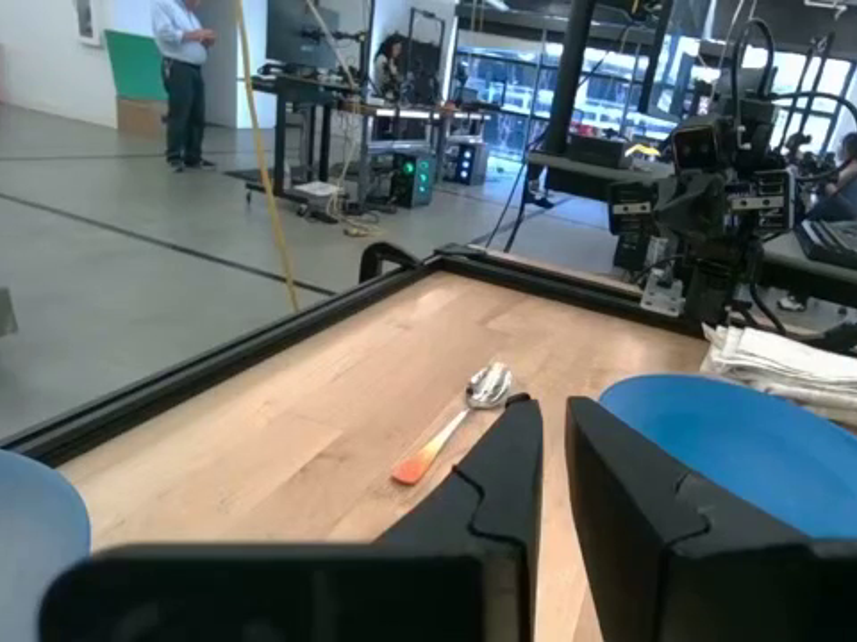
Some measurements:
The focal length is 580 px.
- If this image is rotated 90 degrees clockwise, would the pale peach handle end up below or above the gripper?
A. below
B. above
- B
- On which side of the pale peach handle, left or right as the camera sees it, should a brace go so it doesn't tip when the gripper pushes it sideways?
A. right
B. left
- B
